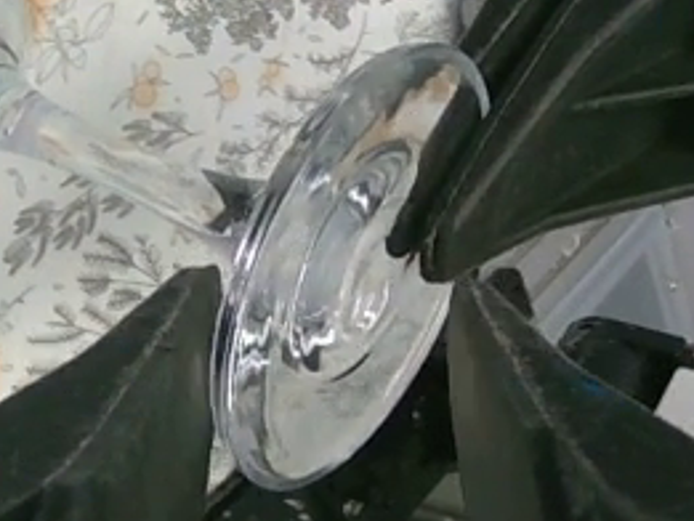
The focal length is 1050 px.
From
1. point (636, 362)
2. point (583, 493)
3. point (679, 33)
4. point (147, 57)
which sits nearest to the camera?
point (583, 493)

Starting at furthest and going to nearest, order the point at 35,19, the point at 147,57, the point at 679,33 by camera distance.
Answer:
the point at 147,57 → the point at 35,19 → the point at 679,33

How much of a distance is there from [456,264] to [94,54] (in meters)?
0.297

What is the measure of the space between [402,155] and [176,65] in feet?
1.041

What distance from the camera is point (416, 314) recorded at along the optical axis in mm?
180

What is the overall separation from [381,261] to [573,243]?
0.550 m

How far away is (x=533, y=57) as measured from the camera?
6.79 inches

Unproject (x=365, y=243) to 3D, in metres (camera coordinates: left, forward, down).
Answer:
(-0.003, 0.161, -0.003)

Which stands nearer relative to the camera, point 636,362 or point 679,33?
point 679,33

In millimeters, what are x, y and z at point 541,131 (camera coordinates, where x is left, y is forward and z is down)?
(-32, 174, -22)

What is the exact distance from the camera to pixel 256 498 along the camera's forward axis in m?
0.504

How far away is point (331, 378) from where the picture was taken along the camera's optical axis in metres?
0.162

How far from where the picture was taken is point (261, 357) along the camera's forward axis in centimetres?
14.4

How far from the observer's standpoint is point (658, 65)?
193mm

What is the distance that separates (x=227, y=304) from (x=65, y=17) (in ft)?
1.039

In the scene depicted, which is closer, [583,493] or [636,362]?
[583,493]

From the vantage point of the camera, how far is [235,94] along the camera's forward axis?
0.484m

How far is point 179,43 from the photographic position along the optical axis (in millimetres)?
461

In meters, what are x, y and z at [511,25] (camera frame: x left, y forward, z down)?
(-0.028, 0.176, -0.040)

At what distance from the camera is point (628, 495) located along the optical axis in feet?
0.244

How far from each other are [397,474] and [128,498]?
49.5 centimetres

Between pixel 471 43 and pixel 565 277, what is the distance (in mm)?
531
